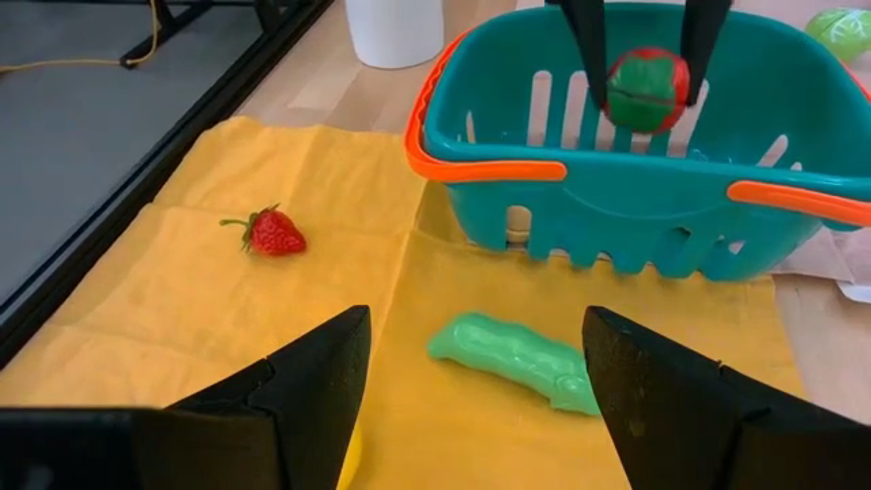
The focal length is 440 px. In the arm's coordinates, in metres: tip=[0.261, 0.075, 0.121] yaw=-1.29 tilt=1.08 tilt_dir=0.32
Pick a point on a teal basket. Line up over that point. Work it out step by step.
Teal basket: pixel (705, 211)
Where the gripper would land: (483, 469)
Error right in the picture ≈ 0.102 m
Error up in the picture ≈ 0.080 m
Picture right, in the arm's axes = (cos(yaw), sin(yaw)) = (cos(-1.29), sin(-1.29)) = (0.277, -0.961)
Picture up, in the arm's axes = (-sin(yaw), cos(yaw)) = (0.961, 0.277)
Move = error right × picture right + error up × picture up = 0.102 × (0.277, -0.961) + 0.080 × (0.961, 0.277) = (0.105, -0.076) m
Target = tip + move = (0.261, 0.075) + (0.105, -0.076) = (0.366, -0.001) m
Length of the move = √(0.105² + (-0.076)²) = 0.130 m
Already lined up (within 0.02 m)? 0.130 ≥ 0.02, so no
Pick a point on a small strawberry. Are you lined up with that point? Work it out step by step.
Small strawberry: pixel (274, 237)
Where the gripper would land: (483, 469)
Error right in the picture ≈ -0.124 m
Error up in the picture ≈ 0.136 m
Picture right, in the arm's axes = (cos(yaw), sin(yaw)) = (cos(-1.29), sin(-1.29)) = (0.277, -0.961)
Picture up, in the arm's axes = (-sin(yaw), cos(yaw)) = (0.961, 0.277)
Move = error right × picture right + error up × picture up = -0.124 × (0.277, -0.961) + 0.136 × (0.961, 0.277) = (0.096, 0.157) m
Target = tip + move = (0.261, 0.075) + (0.096, 0.157) = (0.357, 0.232) m
Length of the move = √(0.096² + 0.157²) = 0.184 m
Lined up (within 0.02 m)? 0.184 ≥ 0.02, so no
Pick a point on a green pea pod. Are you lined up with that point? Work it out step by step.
Green pea pod: pixel (494, 346)
Where the gripper would land: (483, 469)
Error right in the picture ≈ 0.009 m
Error up in the picture ≈ 0.050 m
Picture right, in the arm's axes = (cos(yaw), sin(yaw)) = (cos(-1.29), sin(-1.29)) = (0.277, -0.961)
Picture up, in the arm's axes = (-sin(yaw), cos(yaw)) = (0.961, 0.277)
Move = error right × picture right + error up × picture up = 0.009 × (0.277, -0.961) + 0.050 × (0.961, 0.277) = (0.051, 0.005) m
Target = tip + move = (0.261, 0.075) + (0.051, 0.005) = (0.312, 0.080) m
Length of the move = √(0.051² + 0.005²) = 0.051 m
Lined up (within 0.02 m)? 0.051 ≥ 0.02, so no
